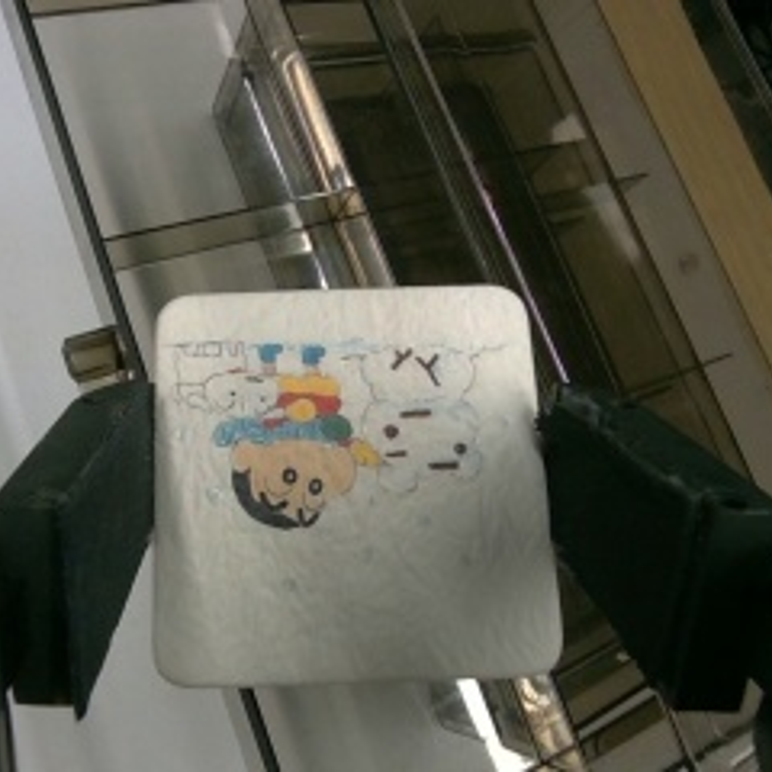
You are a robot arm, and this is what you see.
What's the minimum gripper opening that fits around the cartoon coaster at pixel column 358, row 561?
Roughly 5.0 centimetres.
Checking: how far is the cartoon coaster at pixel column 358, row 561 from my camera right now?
I'd estimate 8.9 centimetres.
